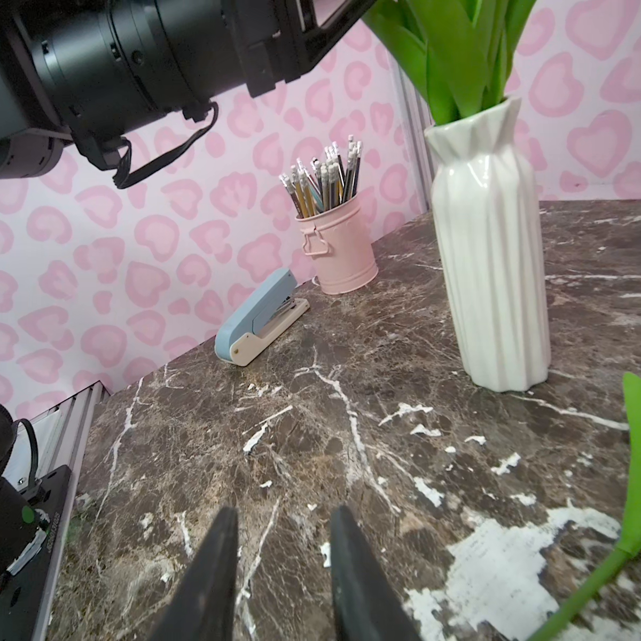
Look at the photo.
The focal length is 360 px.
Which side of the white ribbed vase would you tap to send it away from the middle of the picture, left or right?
left
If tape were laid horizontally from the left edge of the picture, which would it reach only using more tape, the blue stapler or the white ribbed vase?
the white ribbed vase
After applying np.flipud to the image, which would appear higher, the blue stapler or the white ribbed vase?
the blue stapler
